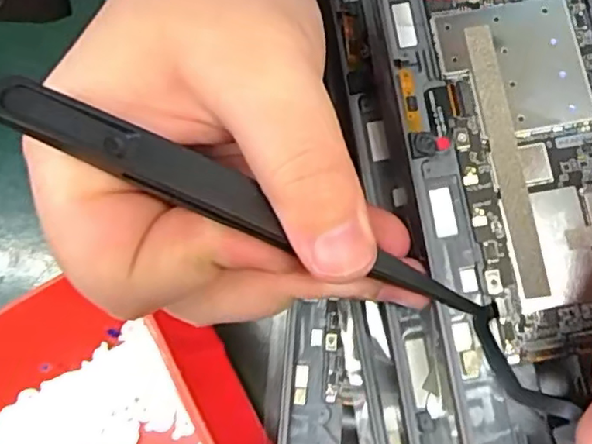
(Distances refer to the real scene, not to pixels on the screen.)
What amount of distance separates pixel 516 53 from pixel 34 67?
26.0 centimetres

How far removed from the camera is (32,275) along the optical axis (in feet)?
1.000

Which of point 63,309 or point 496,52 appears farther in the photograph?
point 63,309

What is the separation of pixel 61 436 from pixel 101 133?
199 millimetres

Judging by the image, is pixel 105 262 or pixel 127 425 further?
pixel 127 425

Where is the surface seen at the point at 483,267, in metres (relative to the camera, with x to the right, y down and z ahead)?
(0.049, 0.012, 0.149)

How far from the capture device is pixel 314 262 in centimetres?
12.3

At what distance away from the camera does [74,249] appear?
12.9cm

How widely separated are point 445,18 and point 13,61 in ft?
0.807

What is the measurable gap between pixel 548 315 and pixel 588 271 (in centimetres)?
1.5

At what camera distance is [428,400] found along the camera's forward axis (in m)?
0.166

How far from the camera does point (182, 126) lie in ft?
0.442

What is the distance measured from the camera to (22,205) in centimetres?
31.2

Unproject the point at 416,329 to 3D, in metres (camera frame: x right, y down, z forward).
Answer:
(0.035, 0.030, 0.170)

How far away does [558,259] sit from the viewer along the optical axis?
0.144 meters

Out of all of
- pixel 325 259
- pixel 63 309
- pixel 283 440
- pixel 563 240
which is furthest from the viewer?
pixel 63 309

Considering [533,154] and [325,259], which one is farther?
[533,154]

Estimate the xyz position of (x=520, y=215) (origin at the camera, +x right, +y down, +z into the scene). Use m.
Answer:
(0.058, -0.002, 0.146)

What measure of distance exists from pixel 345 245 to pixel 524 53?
7.9 centimetres

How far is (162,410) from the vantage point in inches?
10.84

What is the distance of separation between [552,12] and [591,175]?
0.048 m

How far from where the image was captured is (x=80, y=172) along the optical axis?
5.04 inches

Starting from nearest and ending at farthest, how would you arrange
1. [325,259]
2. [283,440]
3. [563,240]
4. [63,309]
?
1. [325,259]
2. [563,240]
3. [283,440]
4. [63,309]
